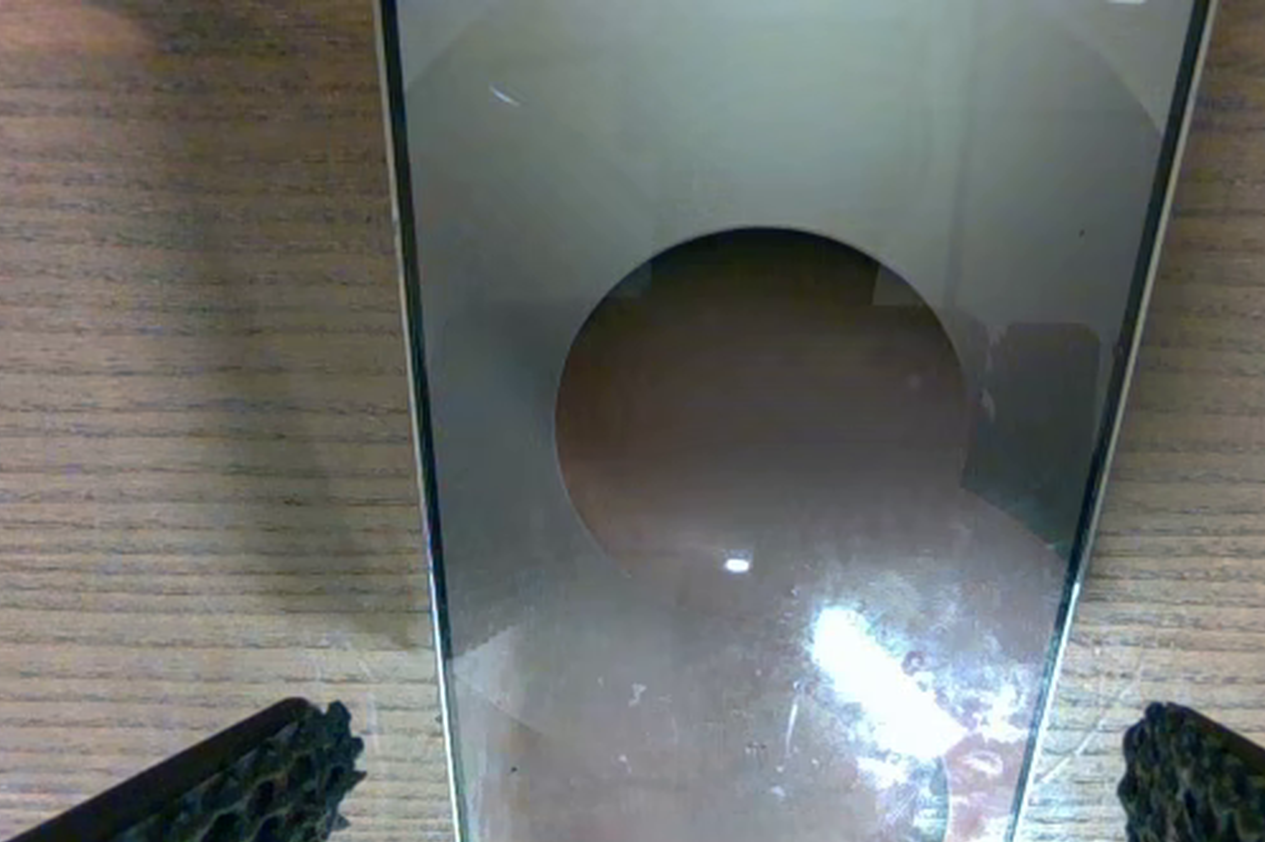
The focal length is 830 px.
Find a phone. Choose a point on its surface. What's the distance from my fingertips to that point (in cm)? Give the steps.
Where the fingertips would meet: at (732, 751), depth ≈ 9.5 cm
Phone: at (780, 214), depth ≈ 8.4 cm
Forward = object depth − fingertip depth = 8.4 − 9.5 = -1.1 cm
Right of the fingertips ≈ 0.5 cm
Down from the fingertips ≈ -5.9 cm
Straight-line distance = √(forward² + right² + down²) = √((-1.1)² + 0.5² + (-5.9)²) = 6.0 cm
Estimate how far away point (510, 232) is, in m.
0.086
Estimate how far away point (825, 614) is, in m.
0.101
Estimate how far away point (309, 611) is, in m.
0.111
